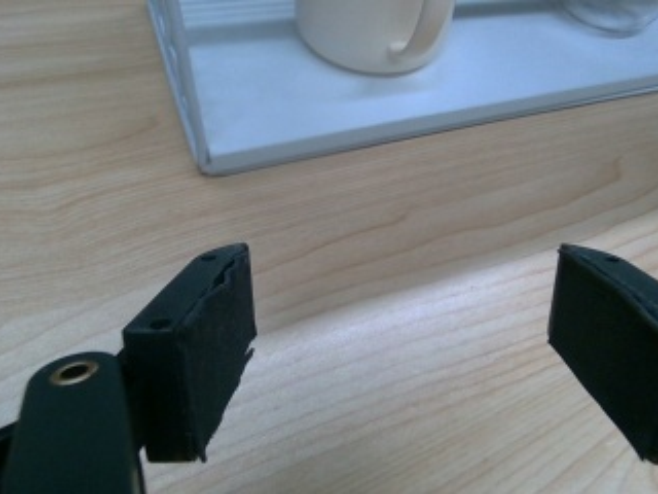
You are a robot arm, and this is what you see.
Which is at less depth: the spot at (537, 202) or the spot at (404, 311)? spot at (404, 311)
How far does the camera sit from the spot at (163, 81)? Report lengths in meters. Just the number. 0.242
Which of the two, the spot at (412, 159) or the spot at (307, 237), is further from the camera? spot at (412, 159)
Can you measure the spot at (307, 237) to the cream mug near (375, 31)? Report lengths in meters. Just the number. 0.105
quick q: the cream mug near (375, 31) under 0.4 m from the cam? yes
